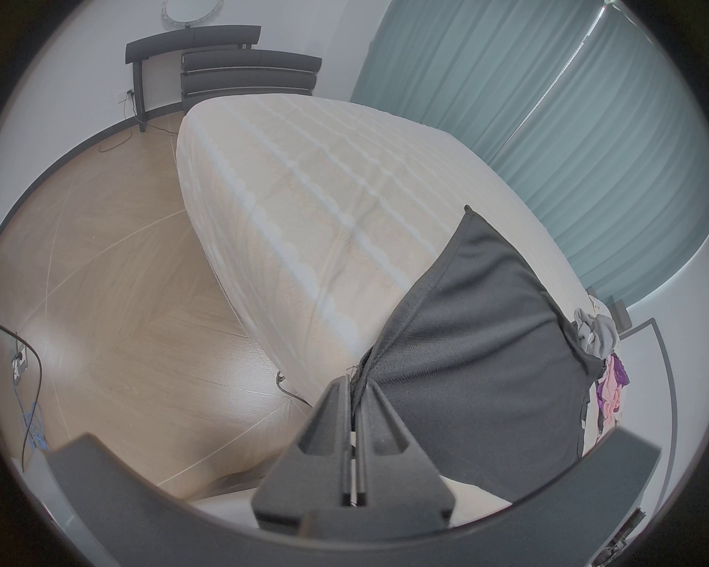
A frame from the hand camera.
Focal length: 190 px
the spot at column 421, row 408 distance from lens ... 13.3 centimeters.
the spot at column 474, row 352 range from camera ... 17.3 centimeters.
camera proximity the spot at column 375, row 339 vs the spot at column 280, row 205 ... The spot at column 375, row 339.
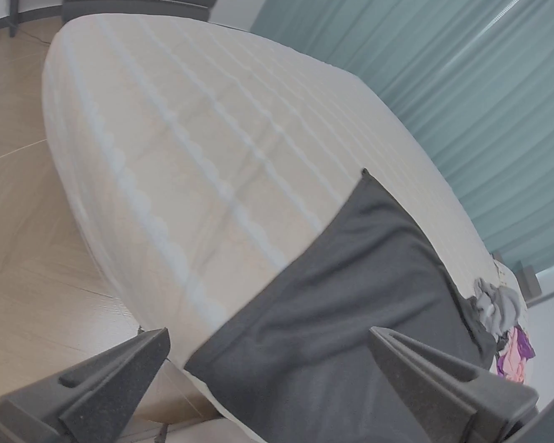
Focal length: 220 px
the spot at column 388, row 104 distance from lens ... 138.9 centimeters.
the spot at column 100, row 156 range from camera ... 17.4 centimeters.
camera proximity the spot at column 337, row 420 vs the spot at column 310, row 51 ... The spot at column 337, row 420.
